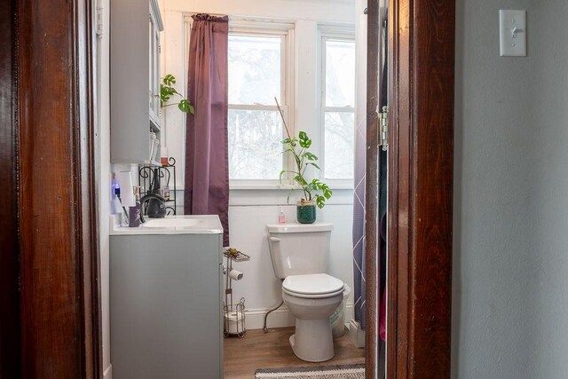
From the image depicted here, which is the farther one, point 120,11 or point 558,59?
point 120,11

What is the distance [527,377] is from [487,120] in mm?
585

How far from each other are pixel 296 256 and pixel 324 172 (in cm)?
71

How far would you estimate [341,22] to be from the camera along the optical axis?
8.70ft

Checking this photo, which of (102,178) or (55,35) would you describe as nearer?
(55,35)

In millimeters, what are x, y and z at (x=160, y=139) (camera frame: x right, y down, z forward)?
(-815, -327, 2402)

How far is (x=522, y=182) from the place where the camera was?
805mm

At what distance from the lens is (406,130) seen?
0.79 metres

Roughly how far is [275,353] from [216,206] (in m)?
1.01

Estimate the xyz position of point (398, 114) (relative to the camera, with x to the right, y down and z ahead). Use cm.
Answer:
(26, -17, 82)

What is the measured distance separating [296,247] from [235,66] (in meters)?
1.37

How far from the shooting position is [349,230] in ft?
8.85

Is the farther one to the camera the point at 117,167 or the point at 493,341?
the point at 117,167

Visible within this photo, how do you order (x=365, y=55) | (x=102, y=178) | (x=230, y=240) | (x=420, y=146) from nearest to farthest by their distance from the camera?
(x=420, y=146) < (x=102, y=178) < (x=365, y=55) < (x=230, y=240)

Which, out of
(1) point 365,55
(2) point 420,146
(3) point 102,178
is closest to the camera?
(2) point 420,146

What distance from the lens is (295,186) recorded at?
261 cm

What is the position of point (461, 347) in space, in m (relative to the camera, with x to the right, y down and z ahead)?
(0.39, 0.35, 0.81)

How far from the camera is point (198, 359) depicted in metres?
1.66

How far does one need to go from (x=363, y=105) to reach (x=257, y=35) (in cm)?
105

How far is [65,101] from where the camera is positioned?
795 millimetres

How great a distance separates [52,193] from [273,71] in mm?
2139

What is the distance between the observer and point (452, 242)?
79 centimetres

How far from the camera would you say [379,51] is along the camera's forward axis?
1.02m
